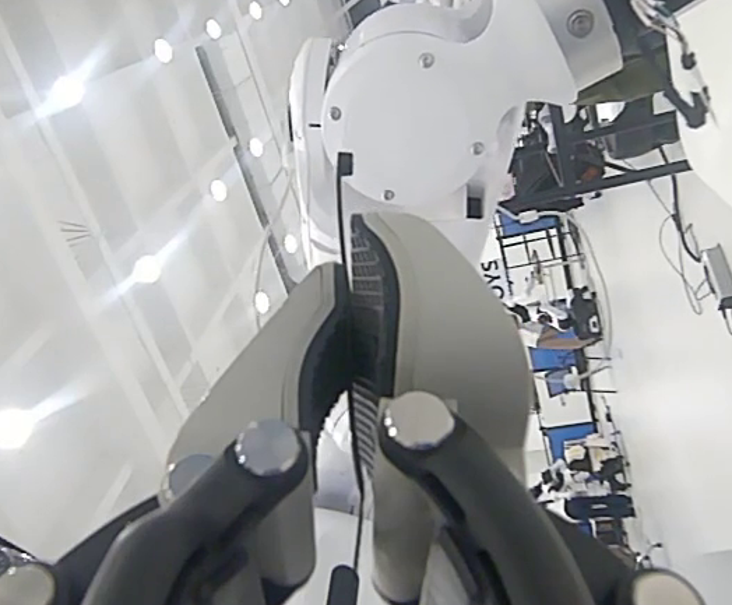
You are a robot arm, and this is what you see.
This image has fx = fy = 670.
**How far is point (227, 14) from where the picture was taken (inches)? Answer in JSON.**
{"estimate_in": 249.4}

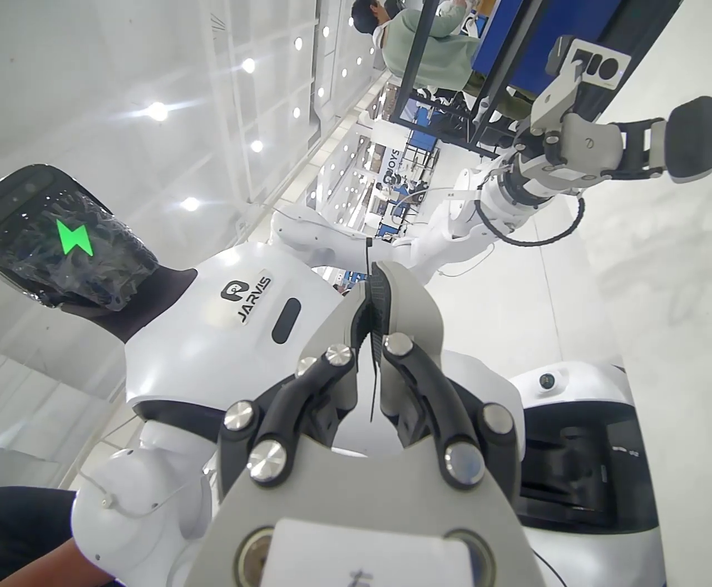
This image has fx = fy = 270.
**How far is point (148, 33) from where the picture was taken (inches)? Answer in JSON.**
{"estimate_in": 100.0}

